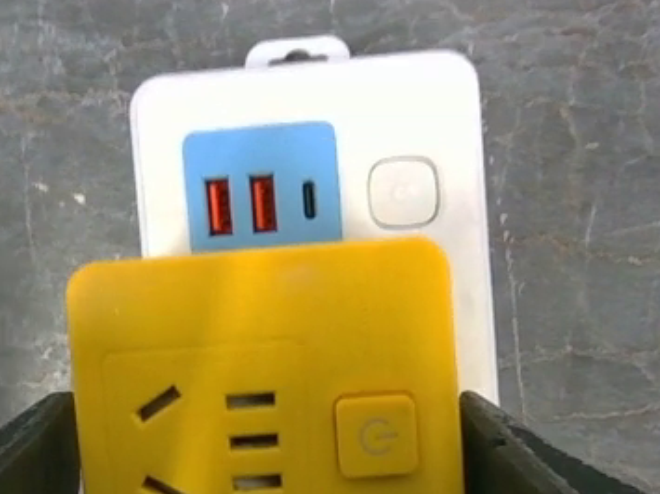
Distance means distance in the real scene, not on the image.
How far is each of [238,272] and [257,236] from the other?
0.098ft

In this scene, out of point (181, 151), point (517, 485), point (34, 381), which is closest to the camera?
point (517, 485)

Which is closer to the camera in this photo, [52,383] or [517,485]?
[517,485]

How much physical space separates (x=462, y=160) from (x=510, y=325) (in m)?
0.066

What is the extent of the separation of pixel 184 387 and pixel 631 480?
0.461 feet

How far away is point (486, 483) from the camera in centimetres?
12.0

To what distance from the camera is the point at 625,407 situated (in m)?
0.211

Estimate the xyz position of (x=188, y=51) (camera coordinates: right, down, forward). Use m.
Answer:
(-0.037, -0.050, 0.210)

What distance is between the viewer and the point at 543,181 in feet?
0.696

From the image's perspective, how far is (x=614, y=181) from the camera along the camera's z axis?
0.698 ft

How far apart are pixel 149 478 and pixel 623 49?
16.3 centimetres

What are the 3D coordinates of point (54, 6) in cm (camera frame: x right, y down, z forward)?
(-7.1, -6.2, 20.9)

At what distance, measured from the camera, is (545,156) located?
0.697 feet

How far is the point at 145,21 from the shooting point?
0.688 ft

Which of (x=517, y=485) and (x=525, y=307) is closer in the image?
(x=517, y=485)

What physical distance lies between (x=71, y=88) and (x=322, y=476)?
13.4cm

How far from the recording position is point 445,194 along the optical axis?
15.9cm

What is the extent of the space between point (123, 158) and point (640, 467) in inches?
6.17

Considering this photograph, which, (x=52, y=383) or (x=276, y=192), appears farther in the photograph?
(x=52, y=383)

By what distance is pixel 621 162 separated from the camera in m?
0.213

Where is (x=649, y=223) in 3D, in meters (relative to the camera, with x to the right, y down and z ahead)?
(0.081, -0.005, 0.213)

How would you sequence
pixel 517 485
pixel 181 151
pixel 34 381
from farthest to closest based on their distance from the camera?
1. pixel 34 381
2. pixel 181 151
3. pixel 517 485

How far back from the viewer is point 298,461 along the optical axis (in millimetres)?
120
